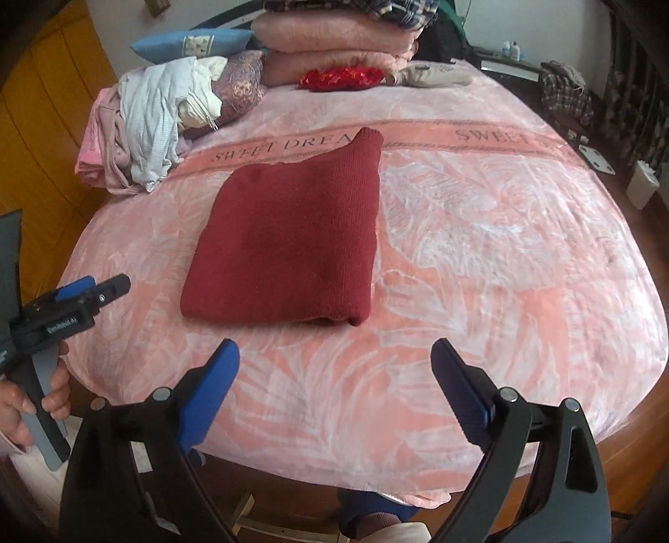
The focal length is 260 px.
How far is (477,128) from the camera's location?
0.442 m

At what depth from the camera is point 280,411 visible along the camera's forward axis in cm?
23.7

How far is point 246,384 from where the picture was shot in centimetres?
26.0

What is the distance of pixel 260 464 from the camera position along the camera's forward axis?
22.4 centimetres

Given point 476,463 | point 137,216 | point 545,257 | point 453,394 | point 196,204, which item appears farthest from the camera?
point 137,216

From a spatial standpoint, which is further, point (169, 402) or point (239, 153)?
point (239, 153)

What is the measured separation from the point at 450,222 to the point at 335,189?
0.526ft

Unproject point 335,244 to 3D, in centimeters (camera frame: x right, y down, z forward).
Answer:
(0.0, -3.2, 26.7)

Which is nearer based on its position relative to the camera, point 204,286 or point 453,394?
point 453,394

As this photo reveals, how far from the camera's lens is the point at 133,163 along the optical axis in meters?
0.578

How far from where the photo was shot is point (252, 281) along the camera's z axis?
27.7 centimetres

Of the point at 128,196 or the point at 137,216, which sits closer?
the point at 137,216

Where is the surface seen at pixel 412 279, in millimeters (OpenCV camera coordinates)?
(88, 5, 288)

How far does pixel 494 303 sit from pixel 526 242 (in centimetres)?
11.7

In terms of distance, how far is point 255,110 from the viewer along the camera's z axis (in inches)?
28.03

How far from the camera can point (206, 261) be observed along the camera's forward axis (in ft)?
0.926

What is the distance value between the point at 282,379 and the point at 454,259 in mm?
244

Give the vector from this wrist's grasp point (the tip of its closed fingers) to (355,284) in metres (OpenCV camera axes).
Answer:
(0.017, -0.028, 0.117)

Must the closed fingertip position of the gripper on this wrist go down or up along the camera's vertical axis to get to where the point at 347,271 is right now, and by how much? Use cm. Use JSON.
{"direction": "up", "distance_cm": 4.0}

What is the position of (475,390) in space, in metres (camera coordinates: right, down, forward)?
(0.049, 0.041, 0.074)

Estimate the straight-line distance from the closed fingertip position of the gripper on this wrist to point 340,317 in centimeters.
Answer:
11.0

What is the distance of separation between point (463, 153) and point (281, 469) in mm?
560

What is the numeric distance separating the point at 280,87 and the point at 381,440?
113.8 cm

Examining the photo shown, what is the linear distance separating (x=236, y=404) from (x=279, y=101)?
2.878 ft

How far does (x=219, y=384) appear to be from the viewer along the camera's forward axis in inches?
3.62

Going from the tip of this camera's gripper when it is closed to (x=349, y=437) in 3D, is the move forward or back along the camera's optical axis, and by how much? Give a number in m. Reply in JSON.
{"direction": "forward", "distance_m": 0.082}

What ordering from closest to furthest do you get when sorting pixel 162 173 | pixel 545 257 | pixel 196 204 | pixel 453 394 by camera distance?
pixel 453 394 → pixel 545 257 → pixel 196 204 → pixel 162 173
